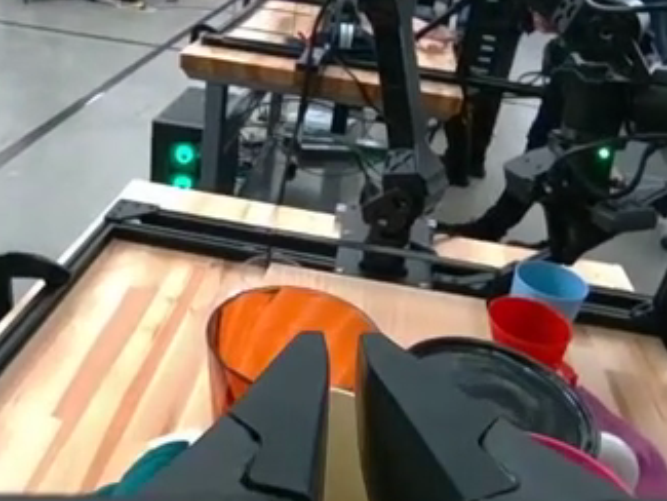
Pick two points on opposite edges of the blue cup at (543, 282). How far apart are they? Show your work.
Actual size ≈ 8.0 cm
Opposite edges: (515, 269), (584, 301)
Size in pixels = √((584 - 515)² + (301 - 269)²) = 76 px
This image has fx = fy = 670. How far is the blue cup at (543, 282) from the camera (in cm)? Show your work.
Distance = focal length · actual size / size in pixels = 670 · 8.0 / 76 = 70.5 cm
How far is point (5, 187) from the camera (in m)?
2.82
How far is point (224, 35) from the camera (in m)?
1.99
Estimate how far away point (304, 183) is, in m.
2.79
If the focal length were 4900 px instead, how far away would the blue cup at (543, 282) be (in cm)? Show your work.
Distance = focal length · actual size / size in pixels = 4900 · 8.0 / 76 = 515.8 cm
